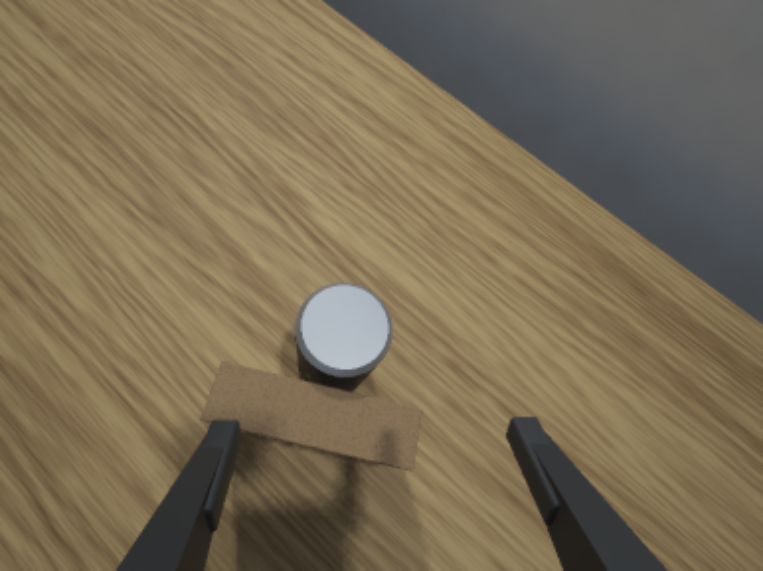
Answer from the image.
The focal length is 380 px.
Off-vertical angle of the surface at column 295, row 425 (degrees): 90
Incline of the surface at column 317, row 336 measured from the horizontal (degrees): 0
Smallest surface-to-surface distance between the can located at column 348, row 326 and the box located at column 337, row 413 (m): 0.005
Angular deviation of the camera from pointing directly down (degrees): 25
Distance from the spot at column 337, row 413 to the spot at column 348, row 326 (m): 0.057
